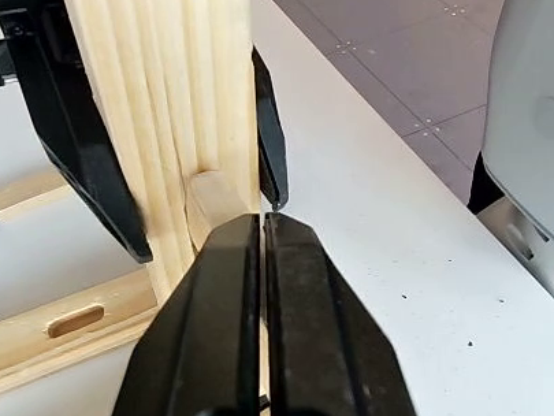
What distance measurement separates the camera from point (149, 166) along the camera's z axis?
115mm

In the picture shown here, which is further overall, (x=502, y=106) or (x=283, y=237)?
(x=502, y=106)

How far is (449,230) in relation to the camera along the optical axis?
0.903 feet

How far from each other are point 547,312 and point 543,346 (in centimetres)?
2.1

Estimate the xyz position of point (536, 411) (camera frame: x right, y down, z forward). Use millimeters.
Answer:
(127, 99, 215)

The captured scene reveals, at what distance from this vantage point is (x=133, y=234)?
0.393 ft

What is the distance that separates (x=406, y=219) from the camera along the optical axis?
28.0cm

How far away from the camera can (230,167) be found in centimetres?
12.2

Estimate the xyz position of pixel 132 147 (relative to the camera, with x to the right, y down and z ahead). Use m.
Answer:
(-0.040, -0.017, 0.111)

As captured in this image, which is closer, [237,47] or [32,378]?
[237,47]

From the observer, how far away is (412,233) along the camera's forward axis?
0.275 m

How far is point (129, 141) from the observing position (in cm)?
10.9

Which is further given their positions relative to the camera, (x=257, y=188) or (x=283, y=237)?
(x=257, y=188)

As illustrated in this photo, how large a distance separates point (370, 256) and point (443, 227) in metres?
0.053

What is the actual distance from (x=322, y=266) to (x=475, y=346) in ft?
0.650

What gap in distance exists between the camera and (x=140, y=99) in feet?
0.339

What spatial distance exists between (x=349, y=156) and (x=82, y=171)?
22.7cm
